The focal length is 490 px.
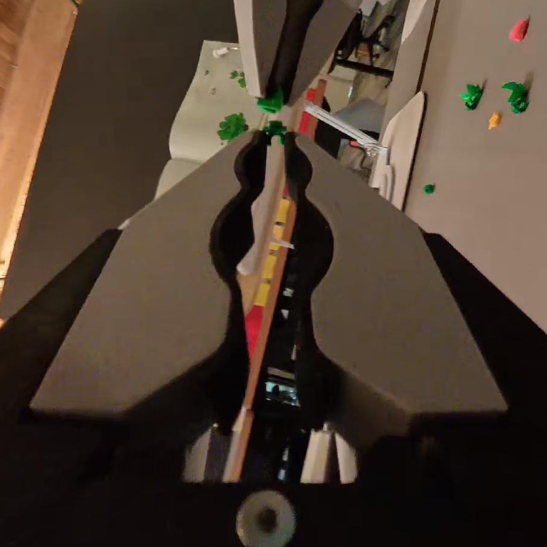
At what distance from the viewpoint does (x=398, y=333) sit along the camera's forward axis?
7.8cm

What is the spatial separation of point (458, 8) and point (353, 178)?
398mm

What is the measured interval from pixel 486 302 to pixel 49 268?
1.785 ft

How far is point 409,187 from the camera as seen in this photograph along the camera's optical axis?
459 mm

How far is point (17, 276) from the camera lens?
56.4cm

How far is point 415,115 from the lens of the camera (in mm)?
473

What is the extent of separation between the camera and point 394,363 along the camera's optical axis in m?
0.07

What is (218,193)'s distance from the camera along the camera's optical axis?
10.6 centimetres

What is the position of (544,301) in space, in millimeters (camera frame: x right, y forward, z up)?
(115, 211, -9)

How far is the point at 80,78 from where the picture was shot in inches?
21.17

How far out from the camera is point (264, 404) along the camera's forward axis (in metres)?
2.12

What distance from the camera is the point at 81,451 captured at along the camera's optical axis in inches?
2.55

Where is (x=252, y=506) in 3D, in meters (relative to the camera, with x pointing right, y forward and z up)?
(-0.002, 0.057, -0.023)

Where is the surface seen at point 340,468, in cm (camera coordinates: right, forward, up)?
(5.4, 42.8, -15.0)
